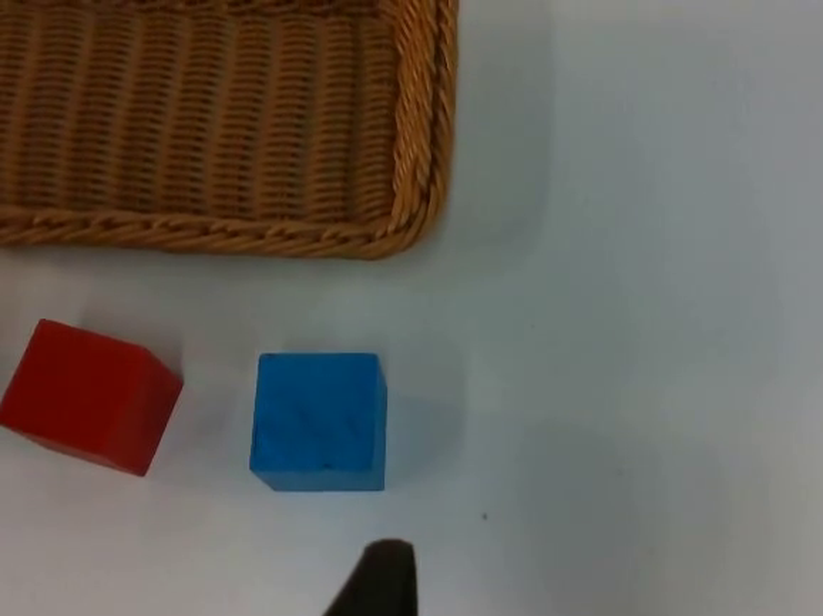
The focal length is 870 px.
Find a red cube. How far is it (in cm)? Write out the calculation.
Location: (88, 394)
Opposite edges: (67, 452), (115, 338)
Apparent size = √((115 - 67)² + (452 - 338)²) = 124 px
Actual size ≈ 5.0 cm
Depth = focal length · actual size / apparent size = 870 · 5.0 / 124 = 35.1 cm
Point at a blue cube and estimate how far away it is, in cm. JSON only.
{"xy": [319, 421], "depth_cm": 34.7}
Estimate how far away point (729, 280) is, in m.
0.42
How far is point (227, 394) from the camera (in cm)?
40.5
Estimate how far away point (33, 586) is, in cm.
37.8
